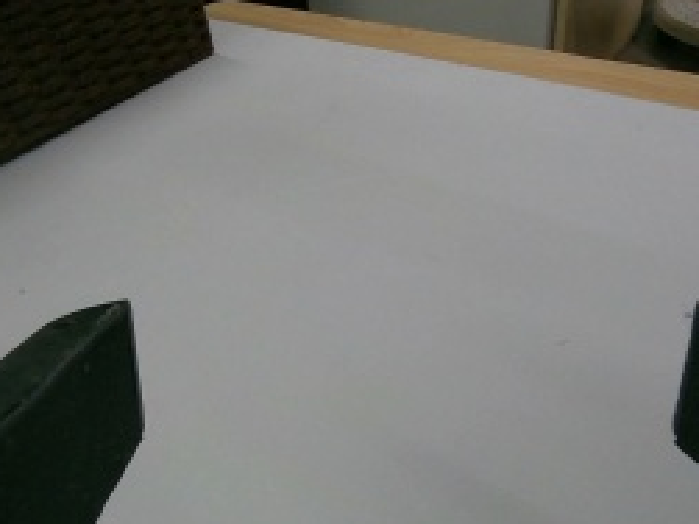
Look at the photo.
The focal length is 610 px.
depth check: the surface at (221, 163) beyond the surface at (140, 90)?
no

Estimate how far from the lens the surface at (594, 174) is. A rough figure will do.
34cm

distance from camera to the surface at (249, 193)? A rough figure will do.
37cm

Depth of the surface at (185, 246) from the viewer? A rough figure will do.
33cm

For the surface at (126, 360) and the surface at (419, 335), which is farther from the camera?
the surface at (419, 335)

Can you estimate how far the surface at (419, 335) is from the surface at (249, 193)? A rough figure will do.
16cm

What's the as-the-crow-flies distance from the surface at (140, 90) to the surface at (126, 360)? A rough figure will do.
46cm

